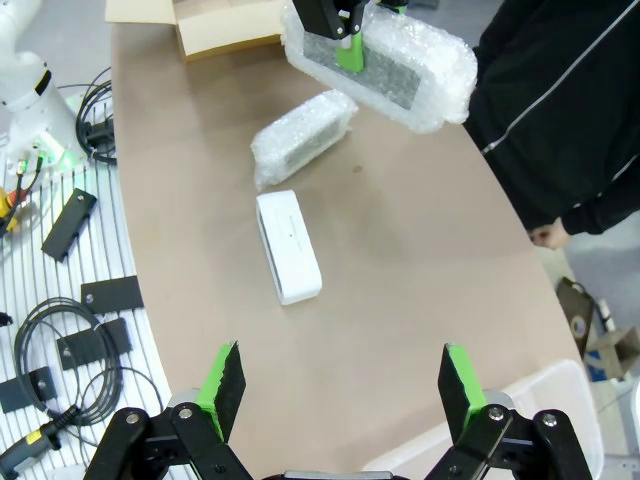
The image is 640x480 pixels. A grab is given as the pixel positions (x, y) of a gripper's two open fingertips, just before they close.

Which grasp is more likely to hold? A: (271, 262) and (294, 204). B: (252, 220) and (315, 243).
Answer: B

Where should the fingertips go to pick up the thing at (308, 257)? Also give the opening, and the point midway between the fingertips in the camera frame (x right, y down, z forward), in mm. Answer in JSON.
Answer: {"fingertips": [[261, 255], [313, 241]], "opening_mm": 68, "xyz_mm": [-40, 1, 449]}

